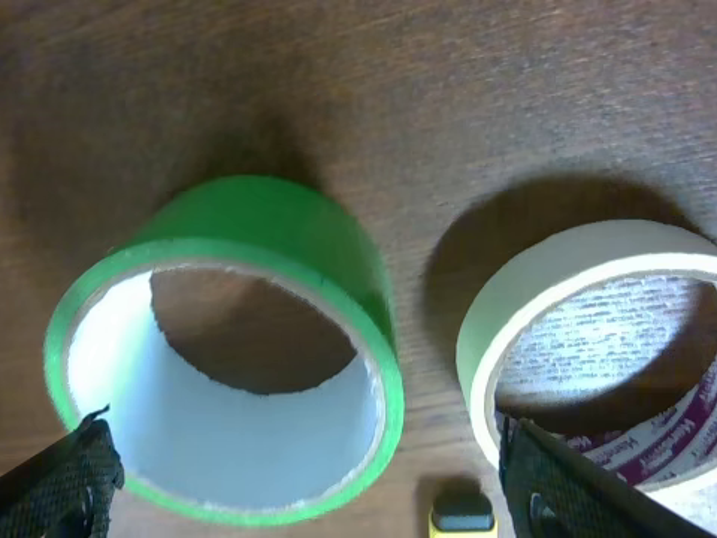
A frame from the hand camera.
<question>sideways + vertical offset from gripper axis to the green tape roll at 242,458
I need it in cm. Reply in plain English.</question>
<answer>The move is 2.3 centimeters to the left and 5.0 centimeters down.</answer>
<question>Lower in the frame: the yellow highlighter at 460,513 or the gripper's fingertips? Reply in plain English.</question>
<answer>In the frame, the yellow highlighter at 460,513 appears lower than the gripper's fingertips.</answer>
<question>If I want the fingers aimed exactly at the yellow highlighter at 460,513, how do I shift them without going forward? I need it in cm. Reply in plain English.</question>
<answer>Adjust 5.8 centimeters to the right and 9.5 centimeters down.</answer>
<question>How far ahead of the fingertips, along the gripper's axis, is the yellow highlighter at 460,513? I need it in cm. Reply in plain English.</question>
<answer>Close to 6.1 centimeters.</answer>
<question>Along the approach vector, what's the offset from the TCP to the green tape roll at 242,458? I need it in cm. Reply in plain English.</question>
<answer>4.4 centimeters in the pointing direction.</answer>
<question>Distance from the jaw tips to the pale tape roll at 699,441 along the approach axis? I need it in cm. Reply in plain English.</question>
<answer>4.6 centimeters from the fingertips.</answer>
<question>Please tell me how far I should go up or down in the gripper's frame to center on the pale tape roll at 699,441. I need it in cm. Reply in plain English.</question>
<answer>In the gripper's frame, the vertical correction needed to align with the pale tape roll at 699,441 is 4.4 centimeters down.</answer>
